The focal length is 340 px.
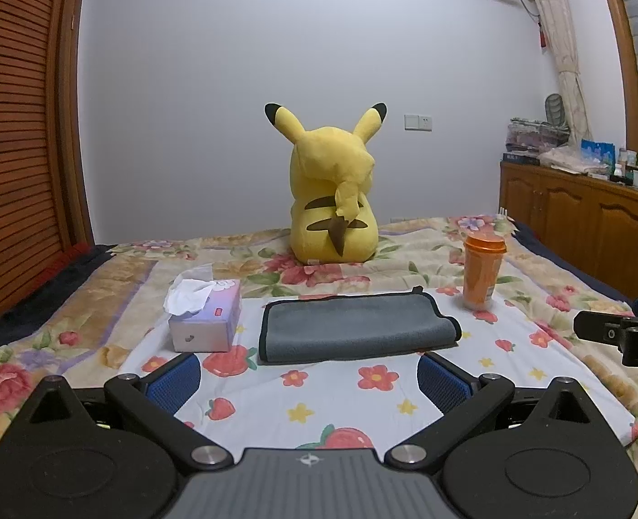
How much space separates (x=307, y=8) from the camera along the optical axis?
1.48 meters

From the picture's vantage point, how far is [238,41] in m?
1.50

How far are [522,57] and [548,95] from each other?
300 mm

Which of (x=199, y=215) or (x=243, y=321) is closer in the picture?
(x=243, y=321)

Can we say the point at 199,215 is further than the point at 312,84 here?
Yes

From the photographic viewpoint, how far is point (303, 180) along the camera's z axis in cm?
85.8

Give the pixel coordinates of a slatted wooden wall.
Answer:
(4, 145)

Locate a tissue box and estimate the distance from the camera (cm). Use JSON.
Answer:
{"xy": [204, 322], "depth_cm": 45.7}

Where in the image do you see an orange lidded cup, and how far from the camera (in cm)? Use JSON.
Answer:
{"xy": [483, 274], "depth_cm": 55.0}

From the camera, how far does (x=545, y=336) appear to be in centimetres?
47.1

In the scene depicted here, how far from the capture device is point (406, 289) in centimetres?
71.6

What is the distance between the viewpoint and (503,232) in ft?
3.50

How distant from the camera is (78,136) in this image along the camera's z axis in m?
1.48

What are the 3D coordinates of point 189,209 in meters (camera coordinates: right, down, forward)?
(-0.716, -0.286, 1.777)

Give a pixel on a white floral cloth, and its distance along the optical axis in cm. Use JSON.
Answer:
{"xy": [331, 394], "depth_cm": 38.6}

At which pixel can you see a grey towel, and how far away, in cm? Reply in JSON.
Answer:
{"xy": [354, 328], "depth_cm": 51.0}

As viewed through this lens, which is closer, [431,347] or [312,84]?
[431,347]

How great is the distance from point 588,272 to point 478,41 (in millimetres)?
1480

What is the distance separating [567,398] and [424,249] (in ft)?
3.04

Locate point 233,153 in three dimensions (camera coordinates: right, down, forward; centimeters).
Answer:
(-45.3, -57.1, 170.9)

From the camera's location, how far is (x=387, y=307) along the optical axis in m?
0.58

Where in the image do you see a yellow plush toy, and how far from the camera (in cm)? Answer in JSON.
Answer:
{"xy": [331, 204], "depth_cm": 83.6}

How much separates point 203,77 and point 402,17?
1170mm
